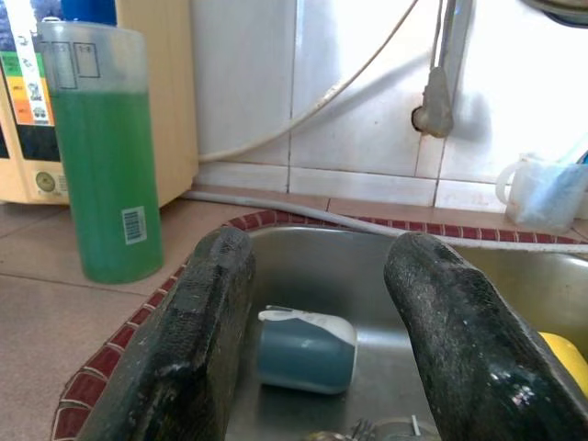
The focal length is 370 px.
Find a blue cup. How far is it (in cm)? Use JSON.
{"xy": [305, 351], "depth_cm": 35.4}
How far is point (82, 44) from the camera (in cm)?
21.9
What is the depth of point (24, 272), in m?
0.279
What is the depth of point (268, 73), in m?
0.451
